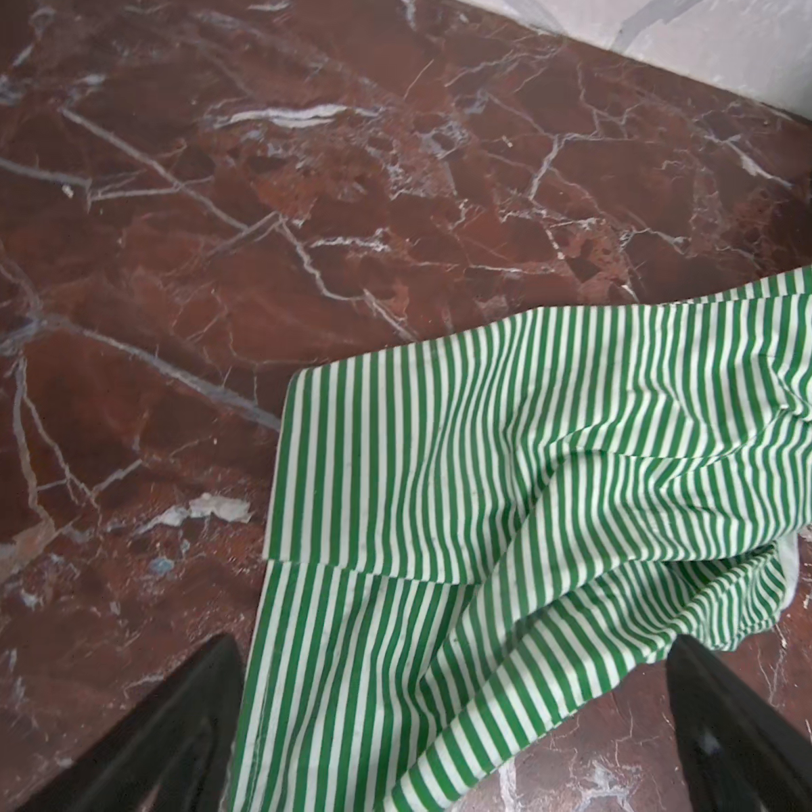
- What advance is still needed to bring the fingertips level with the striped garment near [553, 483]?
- 6.6 inches.
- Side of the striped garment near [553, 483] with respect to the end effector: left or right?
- Right.
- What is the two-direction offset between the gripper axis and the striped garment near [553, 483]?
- Right by 2.4 inches and down by 3.1 inches.
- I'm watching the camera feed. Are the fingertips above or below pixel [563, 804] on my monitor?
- Above.
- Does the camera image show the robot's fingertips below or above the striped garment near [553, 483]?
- Below.
